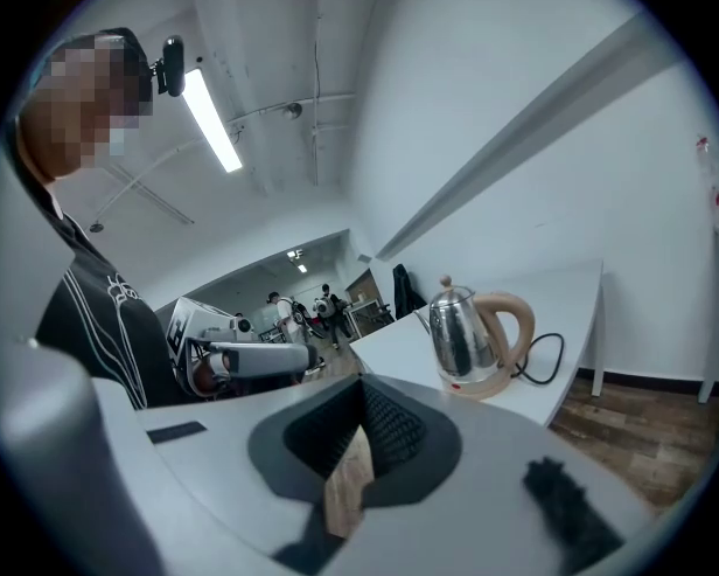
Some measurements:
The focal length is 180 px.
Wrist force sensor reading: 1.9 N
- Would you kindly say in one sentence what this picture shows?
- A wide-angle view over a gripper shows a silver kettle with a tan handle on a white table, with a person in dark clothing at the left.
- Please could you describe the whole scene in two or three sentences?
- The photo shows an indoor room with white walls, a bright ceiling light and a wood-look floor, seen through a fisheye lens. A silver kettle with a tan handle and a dark cord stands on a white table, beyond the grey and black gripper in the foreground. A person in dark clothing with a device on their head is at the left, and other people are visible in the background.
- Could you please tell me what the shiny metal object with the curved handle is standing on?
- On a white table.
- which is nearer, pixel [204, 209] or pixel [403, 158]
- Pixel [403, 158].
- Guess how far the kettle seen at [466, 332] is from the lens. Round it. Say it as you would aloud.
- One foot.
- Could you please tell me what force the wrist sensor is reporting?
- The wrist force sensor is reporting 1.9 N.
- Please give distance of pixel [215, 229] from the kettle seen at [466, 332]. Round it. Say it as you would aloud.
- Eleven feet.
